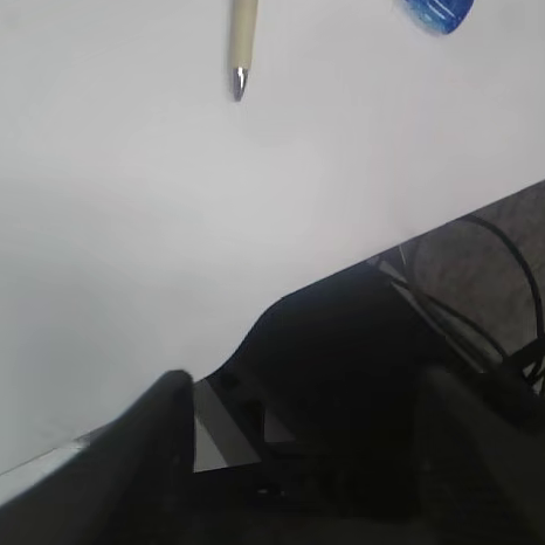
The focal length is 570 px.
gripper approach offset of the white pen at (240, 54) ... 0.216 meters
lateral gap from the jaws to the white pen at (240, 54) ... 0.033 meters left
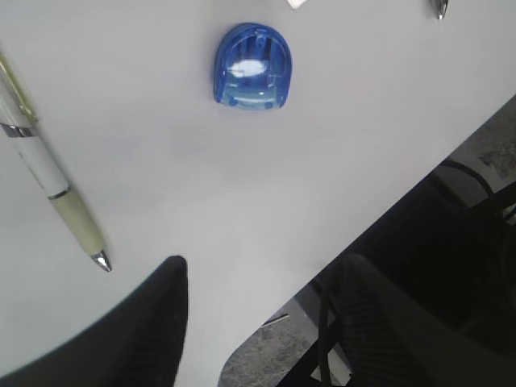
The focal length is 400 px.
gripper approach offset of the white pen at (17, 125) ... 0.076 meters
lateral gap from the jaws to the white pen at (17, 125) ... 0.112 meters left
